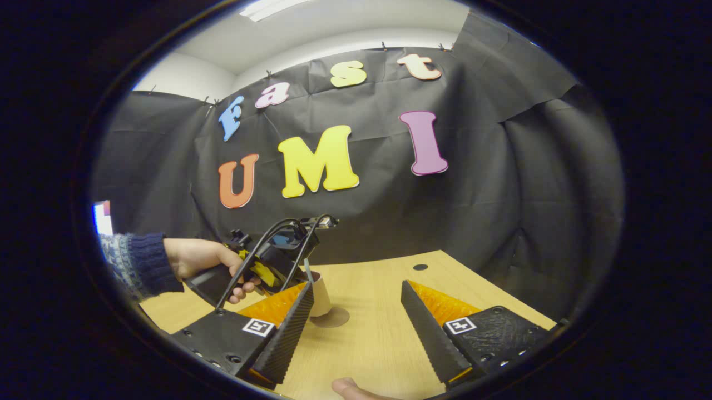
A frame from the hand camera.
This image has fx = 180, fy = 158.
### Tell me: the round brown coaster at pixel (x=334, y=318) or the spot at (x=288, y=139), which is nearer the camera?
The round brown coaster at pixel (x=334, y=318).

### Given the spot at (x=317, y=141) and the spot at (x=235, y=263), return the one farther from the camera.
The spot at (x=317, y=141).

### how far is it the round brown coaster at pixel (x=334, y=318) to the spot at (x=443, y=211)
57.8 centimetres.

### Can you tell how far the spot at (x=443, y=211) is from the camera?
65.7 centimetres.

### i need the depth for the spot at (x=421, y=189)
65.5 centimetres.

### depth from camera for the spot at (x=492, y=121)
53.8 centimetres.

